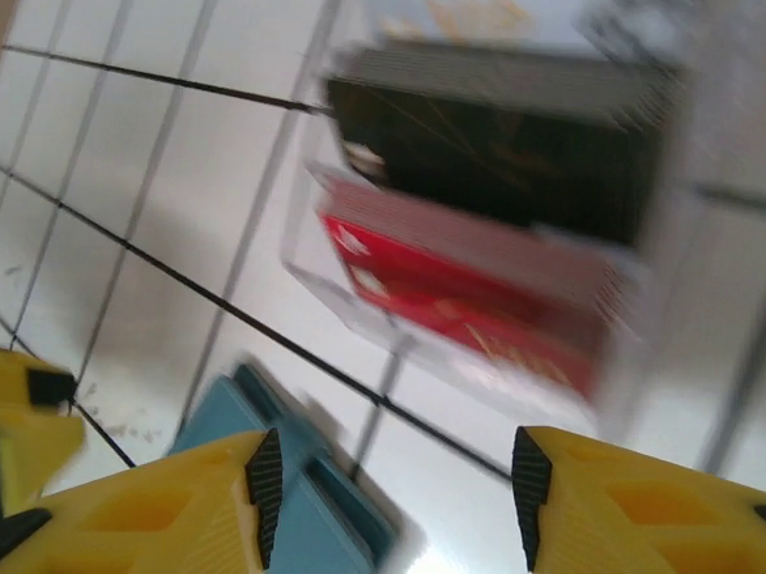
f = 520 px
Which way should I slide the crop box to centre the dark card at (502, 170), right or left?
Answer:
right
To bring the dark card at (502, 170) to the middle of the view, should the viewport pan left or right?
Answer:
right
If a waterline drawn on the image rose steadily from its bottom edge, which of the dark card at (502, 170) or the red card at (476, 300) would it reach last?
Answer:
the dark card
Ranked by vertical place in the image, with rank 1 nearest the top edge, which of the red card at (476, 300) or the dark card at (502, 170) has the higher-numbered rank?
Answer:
the red card
